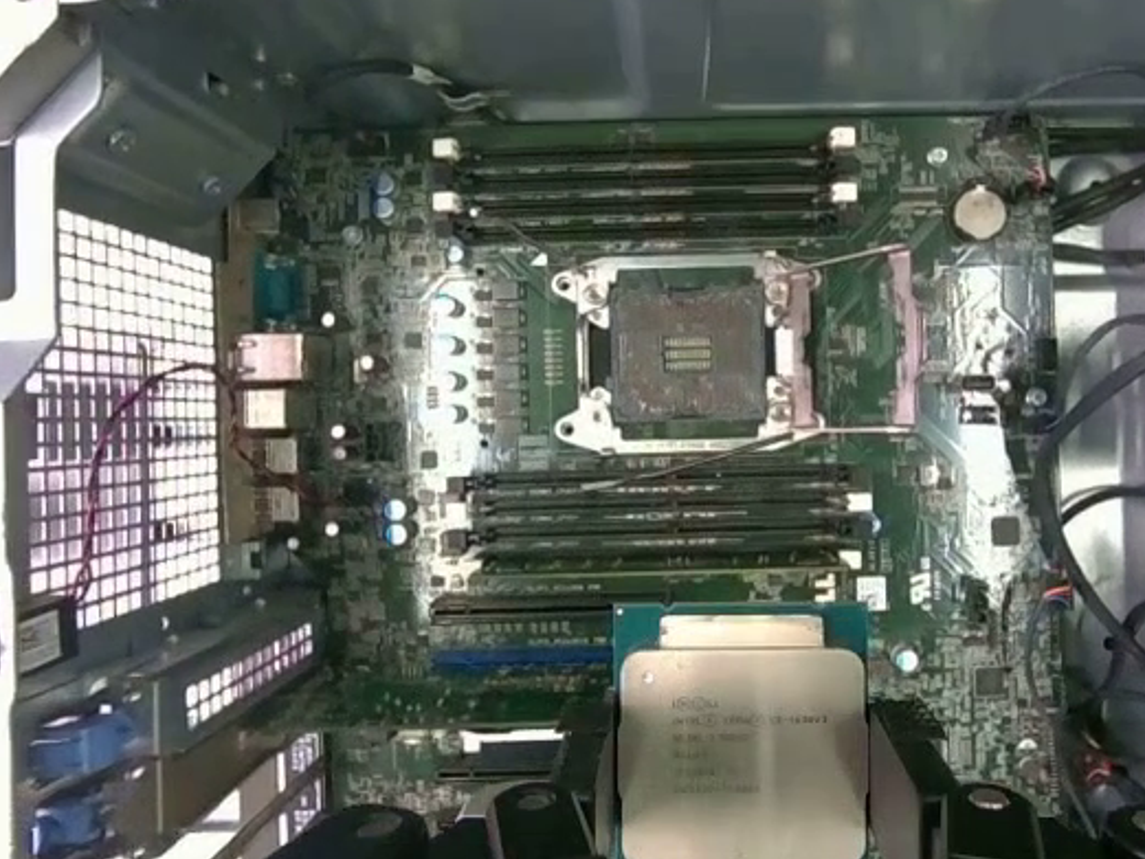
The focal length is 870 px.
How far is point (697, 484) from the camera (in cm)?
33.5
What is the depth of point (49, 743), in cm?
20.2
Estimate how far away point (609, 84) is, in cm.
30.8
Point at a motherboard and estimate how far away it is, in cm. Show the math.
Position in the image: (570, 372)
Endpoints: (253, 473), (1026, 461)
Apparent size = √((1026 − 253)² + (473 − 461)²) = 773 px
Real size ≈ 29.3 cm
Depth = focal length × real size / apparent size = 870 × 29.3 / 773 = 33.0 cm
